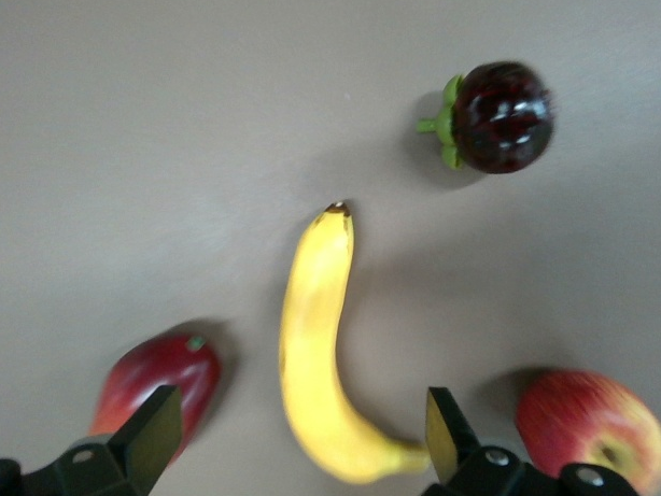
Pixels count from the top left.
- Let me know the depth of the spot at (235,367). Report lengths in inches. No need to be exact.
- Around 12 inches
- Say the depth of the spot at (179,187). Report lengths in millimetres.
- Around 283 millimetres
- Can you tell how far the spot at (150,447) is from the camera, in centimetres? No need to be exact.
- Around 12 centimetres
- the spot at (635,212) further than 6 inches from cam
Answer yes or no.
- Yes
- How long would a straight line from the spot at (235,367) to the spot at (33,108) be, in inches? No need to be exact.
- Around 9 inches
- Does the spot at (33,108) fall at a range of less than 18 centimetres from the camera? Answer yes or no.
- No
